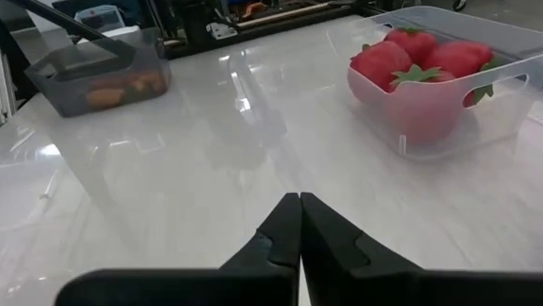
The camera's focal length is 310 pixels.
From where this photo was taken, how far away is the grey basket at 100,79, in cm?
46.1 cm.
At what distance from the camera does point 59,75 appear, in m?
0.531 m.
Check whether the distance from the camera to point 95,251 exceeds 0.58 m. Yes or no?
No.
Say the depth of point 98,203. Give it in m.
0.306 m.
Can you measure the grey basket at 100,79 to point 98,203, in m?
0.240 m.
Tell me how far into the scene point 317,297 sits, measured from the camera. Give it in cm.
7.9 cm.
